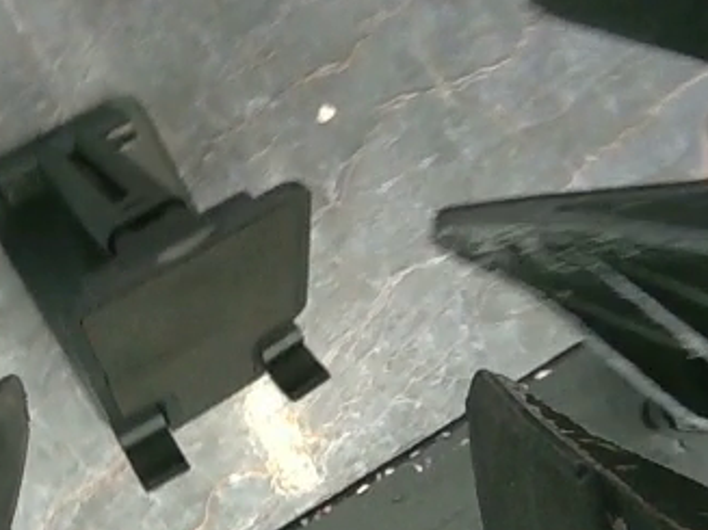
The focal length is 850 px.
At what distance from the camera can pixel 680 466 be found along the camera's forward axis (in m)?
0.45

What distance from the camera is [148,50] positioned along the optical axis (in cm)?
31.3

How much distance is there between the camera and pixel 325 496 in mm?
365

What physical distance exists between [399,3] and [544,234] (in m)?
0.19

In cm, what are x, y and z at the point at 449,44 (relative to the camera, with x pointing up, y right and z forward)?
(9.4, 3.9, 37.0)

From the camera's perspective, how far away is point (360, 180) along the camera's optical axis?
358 mm

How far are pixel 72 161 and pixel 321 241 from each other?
11.9 centimetres

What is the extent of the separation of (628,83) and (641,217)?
256mm

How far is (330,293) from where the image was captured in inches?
14.04

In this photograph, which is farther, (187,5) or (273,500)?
(273,500)

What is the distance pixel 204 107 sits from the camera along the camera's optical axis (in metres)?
0.33

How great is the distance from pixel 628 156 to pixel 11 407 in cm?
35.0

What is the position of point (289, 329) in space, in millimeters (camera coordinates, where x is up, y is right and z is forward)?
(-21, -21, 268)

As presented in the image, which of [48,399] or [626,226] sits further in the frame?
[48,399]

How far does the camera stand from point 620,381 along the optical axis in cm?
42.9

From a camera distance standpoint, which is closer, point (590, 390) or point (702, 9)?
point (702, 9)

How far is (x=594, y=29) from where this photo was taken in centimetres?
26.5
